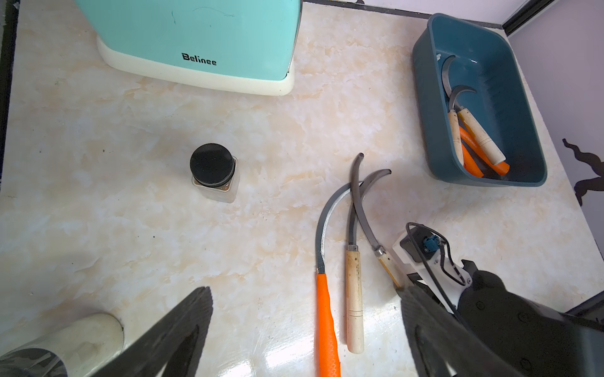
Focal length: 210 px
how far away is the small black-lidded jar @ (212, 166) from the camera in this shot about 21.6 centimetres
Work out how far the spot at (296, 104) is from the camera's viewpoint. about 37.9 centimetres
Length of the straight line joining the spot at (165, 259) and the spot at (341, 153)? about 30.4 centimetres
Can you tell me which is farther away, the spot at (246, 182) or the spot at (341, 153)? the spot at (341, 153)
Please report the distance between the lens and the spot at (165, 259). about 27.2 centimetres
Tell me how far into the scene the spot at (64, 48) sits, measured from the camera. about 29.7 centimetres
